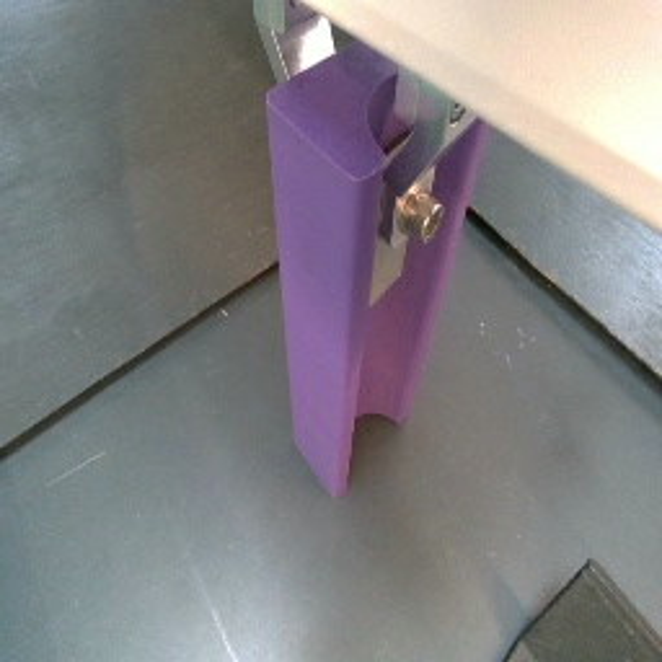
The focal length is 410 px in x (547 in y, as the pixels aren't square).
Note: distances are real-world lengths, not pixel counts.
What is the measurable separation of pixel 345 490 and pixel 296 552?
3.4 cm

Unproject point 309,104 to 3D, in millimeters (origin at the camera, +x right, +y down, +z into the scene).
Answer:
(-4, -50, 118)

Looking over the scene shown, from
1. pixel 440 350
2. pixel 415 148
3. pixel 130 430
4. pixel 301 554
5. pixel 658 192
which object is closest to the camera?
pixel 658 192

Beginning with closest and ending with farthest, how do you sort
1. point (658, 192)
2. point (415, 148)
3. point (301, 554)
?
point (658, 192), point (415, 148), point (301, 554)

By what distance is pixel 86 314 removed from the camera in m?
0.220

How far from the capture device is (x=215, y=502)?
8.07 inches

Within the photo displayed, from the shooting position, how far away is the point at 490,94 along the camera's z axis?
0.229 ft

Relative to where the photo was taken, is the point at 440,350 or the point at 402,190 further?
the point at 440,350

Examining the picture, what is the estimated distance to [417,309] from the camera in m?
0.183

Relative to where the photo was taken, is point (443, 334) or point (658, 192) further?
point (443, 334)

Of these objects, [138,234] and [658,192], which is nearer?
[658,192]

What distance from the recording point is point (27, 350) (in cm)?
20.9

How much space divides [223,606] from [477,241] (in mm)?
240

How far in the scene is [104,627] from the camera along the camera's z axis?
0.587 ft

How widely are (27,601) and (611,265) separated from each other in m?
0.341

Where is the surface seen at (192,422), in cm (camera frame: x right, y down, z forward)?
(-7.3, 3.7, 22.5)

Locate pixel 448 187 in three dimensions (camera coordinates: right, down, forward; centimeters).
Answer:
(4.4, -3.9, 14.2)

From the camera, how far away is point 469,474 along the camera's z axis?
0.701 ft

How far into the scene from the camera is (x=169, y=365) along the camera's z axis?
0.791 feet

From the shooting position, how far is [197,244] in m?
0.245

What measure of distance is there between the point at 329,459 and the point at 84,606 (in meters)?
0.122

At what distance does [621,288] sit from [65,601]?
32.5 centimetres

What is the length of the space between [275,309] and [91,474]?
0.407 ft
